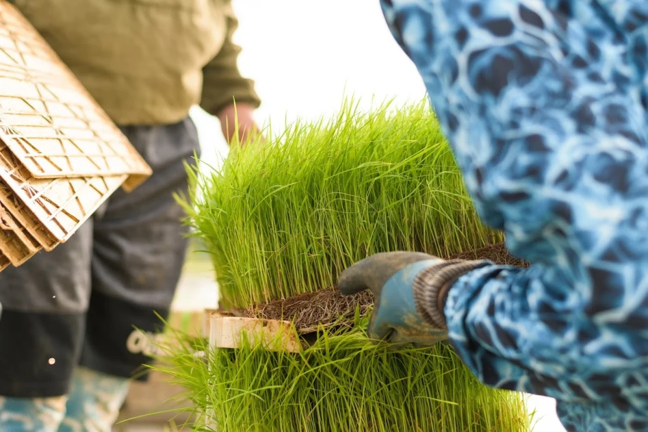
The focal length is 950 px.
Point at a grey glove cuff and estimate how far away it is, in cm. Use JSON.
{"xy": [439, 287], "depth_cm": 100.3}
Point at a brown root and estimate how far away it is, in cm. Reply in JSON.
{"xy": [345, 306], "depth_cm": 121.1}
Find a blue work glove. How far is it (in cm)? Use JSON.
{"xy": [405, 293], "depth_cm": 103.5}
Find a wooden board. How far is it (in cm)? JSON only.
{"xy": [251, 332], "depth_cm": 121.1}
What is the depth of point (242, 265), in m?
1.31
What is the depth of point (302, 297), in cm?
126.2
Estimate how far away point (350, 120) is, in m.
1.28
